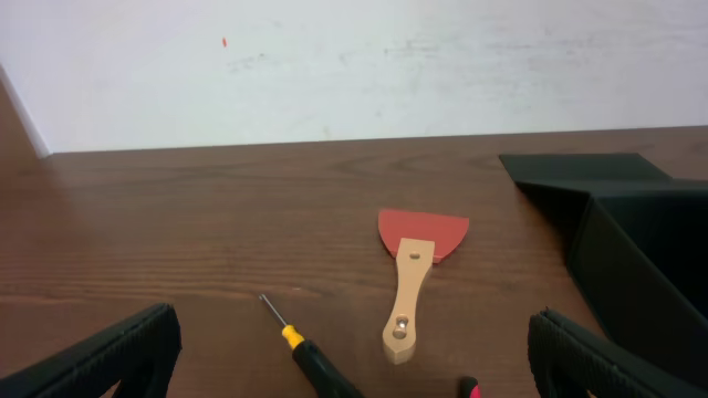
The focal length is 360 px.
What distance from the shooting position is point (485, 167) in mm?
511

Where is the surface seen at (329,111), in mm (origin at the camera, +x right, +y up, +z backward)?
(-46, 147, -595)

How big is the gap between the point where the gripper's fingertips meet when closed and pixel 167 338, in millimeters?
47

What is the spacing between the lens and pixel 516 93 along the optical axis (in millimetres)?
572

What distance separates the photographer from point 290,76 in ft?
1.865

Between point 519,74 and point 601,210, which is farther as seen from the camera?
point 519,74

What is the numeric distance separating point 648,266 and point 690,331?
4.4 cm

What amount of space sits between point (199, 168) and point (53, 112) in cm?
29.8

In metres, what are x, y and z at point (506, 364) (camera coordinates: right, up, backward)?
(0.108, -0.119, -0.257)

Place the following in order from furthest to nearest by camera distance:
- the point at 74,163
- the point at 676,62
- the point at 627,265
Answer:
1. the point at 74,163
2. the point at 676,62
3. the point at 627,265

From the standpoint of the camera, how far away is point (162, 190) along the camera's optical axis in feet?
1.662

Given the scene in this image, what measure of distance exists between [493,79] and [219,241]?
466 mm

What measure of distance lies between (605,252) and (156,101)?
650mm

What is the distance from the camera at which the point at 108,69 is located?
0.571 meters

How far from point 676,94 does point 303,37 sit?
1.958 ft

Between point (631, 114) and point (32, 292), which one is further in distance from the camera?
point (631, 114)

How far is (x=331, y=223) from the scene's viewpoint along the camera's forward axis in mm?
416

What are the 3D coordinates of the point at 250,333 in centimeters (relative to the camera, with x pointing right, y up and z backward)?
(-8.7, -10.9, -29.3)

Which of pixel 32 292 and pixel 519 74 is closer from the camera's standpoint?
pixel 32 292

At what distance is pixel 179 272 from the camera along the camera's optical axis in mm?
360

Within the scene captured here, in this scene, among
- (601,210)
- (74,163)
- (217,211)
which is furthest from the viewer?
(74,163)

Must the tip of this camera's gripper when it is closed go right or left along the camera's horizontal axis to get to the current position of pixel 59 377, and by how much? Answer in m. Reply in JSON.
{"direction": "left", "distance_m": 0.048}

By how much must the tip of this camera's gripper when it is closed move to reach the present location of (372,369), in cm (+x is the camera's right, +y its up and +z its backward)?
(1.2, -9.0, -16.5)

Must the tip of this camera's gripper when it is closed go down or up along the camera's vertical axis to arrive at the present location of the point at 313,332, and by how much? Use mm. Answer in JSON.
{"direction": "down", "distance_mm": 73}

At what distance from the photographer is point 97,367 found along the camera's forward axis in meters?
0.066

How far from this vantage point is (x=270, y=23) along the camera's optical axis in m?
0.531

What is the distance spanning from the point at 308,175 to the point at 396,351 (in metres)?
0.318
